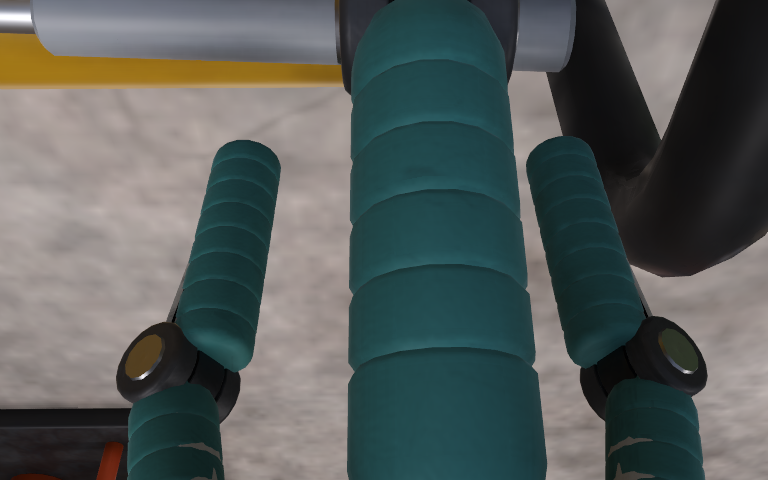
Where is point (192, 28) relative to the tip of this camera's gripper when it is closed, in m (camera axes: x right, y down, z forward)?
(-0.039, -0.017, 0.002)

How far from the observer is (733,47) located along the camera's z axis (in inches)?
5.01

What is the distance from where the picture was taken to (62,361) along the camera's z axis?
46.55 inches

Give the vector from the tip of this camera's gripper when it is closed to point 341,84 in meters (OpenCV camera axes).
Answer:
(-0.015, -0.017, 0.049)

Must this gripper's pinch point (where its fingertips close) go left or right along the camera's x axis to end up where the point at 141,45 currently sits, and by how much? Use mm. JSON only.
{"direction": "left", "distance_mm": 49}

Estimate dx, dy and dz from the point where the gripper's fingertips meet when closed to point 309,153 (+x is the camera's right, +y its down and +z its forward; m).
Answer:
(-0.092, -0.080, 0.715)

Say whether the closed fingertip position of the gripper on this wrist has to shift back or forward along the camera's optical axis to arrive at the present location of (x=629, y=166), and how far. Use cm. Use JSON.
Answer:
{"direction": "forward", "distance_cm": 7.3}

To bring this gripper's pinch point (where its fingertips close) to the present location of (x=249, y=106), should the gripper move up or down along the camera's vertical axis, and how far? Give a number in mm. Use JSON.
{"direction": "up", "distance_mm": 126}

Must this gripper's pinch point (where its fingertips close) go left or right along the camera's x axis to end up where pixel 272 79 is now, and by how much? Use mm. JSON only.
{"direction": "left", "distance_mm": 30}

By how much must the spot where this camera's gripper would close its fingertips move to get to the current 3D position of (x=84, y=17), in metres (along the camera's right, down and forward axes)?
(-0.059, -0.019, 0.002)

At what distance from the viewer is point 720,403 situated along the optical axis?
4.298ft

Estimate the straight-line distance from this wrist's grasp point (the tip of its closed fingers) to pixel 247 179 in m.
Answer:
0.03

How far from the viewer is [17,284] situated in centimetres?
102.7

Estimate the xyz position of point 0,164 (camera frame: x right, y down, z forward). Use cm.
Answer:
(-45.7, -9.0, 85.3)

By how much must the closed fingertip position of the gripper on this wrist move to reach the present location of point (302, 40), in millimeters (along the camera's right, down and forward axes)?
(-19, -15, 2)

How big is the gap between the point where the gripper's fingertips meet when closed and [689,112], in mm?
58

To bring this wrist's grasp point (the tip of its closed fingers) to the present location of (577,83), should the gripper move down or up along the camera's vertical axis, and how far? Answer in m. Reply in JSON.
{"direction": "up", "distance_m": 0.030}

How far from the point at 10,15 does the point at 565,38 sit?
10.4 centimetres
